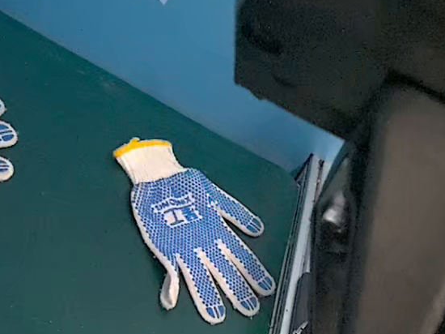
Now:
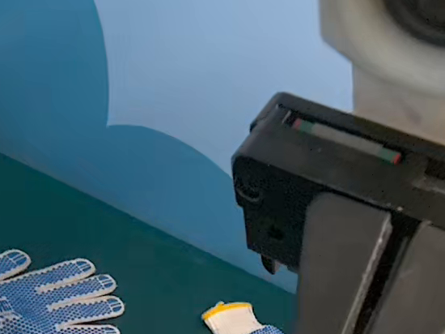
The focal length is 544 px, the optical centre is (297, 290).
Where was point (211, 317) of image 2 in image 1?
[124, 155]
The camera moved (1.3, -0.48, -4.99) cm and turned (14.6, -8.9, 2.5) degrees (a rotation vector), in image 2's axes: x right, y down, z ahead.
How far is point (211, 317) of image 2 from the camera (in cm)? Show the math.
Same point in image 1: (124, 155)
Lens distortion: small, but non-square pixels can throw off triangulation
Depth ≈ 67.0 cm
